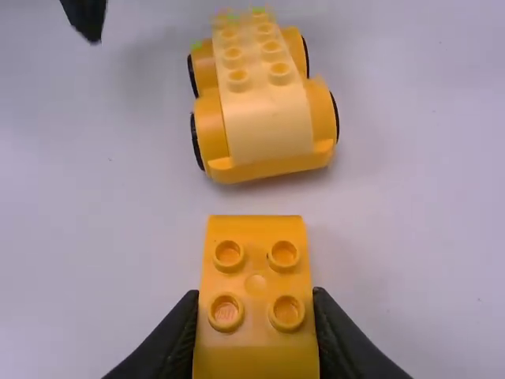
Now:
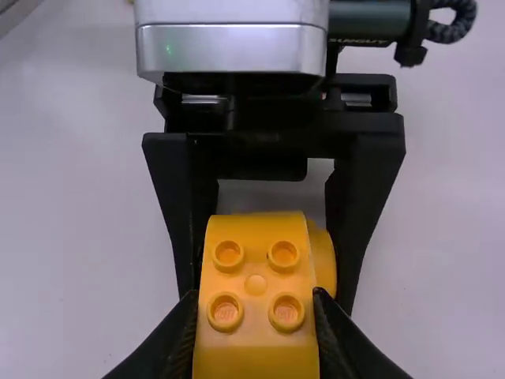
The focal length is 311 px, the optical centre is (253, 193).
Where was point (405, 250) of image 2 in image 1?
[357, 60]
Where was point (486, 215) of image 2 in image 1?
[425, 26]
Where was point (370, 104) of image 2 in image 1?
moved
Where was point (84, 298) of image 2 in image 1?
[88, 142]
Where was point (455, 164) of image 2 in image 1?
[395, 0]
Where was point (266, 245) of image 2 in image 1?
moved
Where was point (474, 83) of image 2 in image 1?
out of view
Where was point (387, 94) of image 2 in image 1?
moved
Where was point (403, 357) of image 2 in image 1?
[364, 120]
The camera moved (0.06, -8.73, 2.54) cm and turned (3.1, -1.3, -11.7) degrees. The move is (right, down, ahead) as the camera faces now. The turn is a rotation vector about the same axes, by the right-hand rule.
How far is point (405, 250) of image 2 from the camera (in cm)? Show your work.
Same point in image 1: (357, 60)
Lens distortion: small
With the camera's turn undone = (357, 60) rotated by (-3.1, 1.3, 11.7) degrees = (386, 102)
Parallax in y = 102 - 250 = -148 px
Pixels from centre = 102 - 193 = -91 px
Depth = (focal length * move down - pixels from centre * move ahead) / parallax = (311 * (-8.73) - (-91) * 2.54) / (-148) = (-2715.03 - (-231.14)) / (-148) = -2483.89 / (-148) = 16.8 cm
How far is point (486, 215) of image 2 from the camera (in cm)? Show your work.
Same point in image 1: (425, 26)
Lens distortion: small
With the camera's turn undone = (425, 26) rotated by (-3.1, 1.3, 11.7) degrees = (458, 83)
Parallax in y = 83 - 215 = -132 px
Pixels from centre = 83 - 193 = -110 px
Depth = (focal length * move down - pixels from centre * move ahead) / parallax = (311 * (-8.73) - (-110) * 2.54) / (-132) = (-2715.03 - (-279.4)) / (-132) = -2435.63 / (-132) = 18.5 cm
